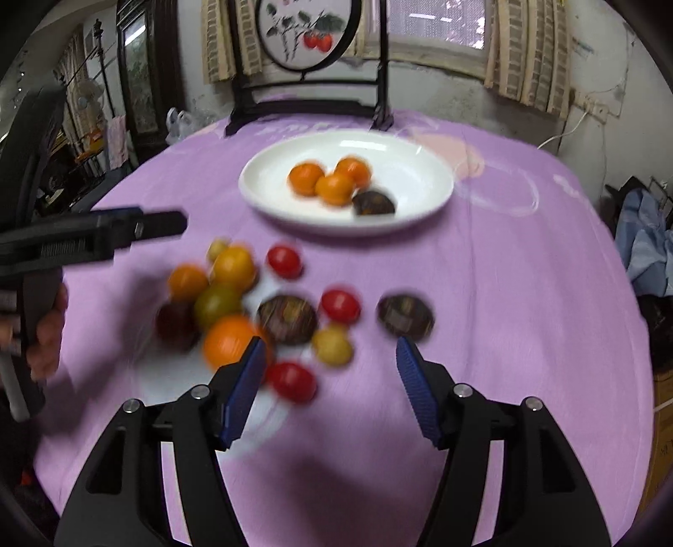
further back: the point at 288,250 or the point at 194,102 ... the point at 194,102
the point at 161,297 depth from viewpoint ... 207 mm
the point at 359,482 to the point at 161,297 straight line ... 224 mm
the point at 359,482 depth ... 113 mm
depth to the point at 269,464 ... 122 mm
